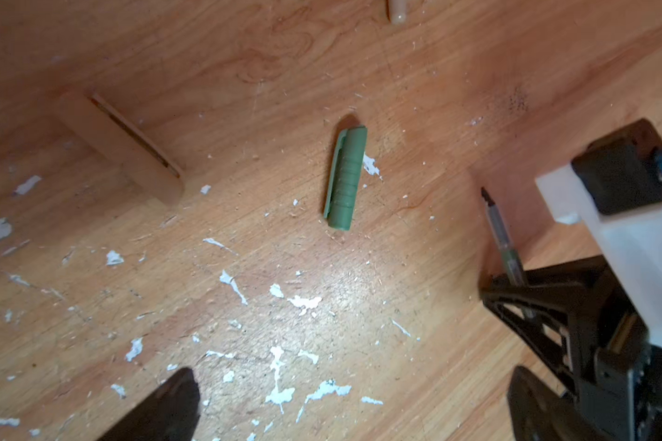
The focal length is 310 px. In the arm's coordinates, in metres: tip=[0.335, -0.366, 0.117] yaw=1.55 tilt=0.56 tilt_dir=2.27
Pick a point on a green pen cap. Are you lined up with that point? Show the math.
Green pen cap: pixel (347, 178)
Going straight down, the gripper lands at: (277, 282)
Error right in the image ≈ 0.040 m
Error up in the image ≈ 0.056 m
Image right, in the arm's axes = (cos(yaw), sin(yaw)) = (cos(1.55), sin(1.55)) = (0.021, 1.000)
Image up, in the arm's axes = (-sin(yaw), cos(yaw)) = (-1.000, 0.021)
Move = error right * image right + error up * image up = 0.040 * (0.021, 1.000) + 0.056 * (-1.000, 0.021) = (-0.055, 0.041) m
Target = tip + move = (0.335, -0.366) + (-0.055, 0.041) = (0.280, -0.325) m
Distance to move = sqrt((-0.055)^2 + 0.041^2) = 0.069 m
Lined up (within 0.02 m)? 0.069 >= 0.02, so no
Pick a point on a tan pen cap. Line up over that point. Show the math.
Tan pen cap: pixel (123, 149)
Going straight down, the gripper lands at: (277, 282)
Error right in the image ≈ -0.068 m
Error up in the image ≈ 0.070 m
Image right, in the arm's axes = (cos(yaw), sin(yaw)) = (cos(1.55), sin(1.55)) = (0.021, 1.000)
Image up, in the arm's axes = (-sin(yaw), cos(yaw)) = (-1.000, 0.021)
Move = error right * image right + error up * image up = -0.068 * (0.021, 1.000) + 0.070 * (-1.000, 0.021) = (-0.071, -0.067) m
Target = tip + move = (0.335, -0.366) + (-0.071, -0.067) = (0.264, -0.433) m
Distance to move = sqrt((-0.071)^2 + (-0.067)^2) = 0.098 m
Lined up before moving (within 0.02 m)? 0.098 >= 0.02, so no
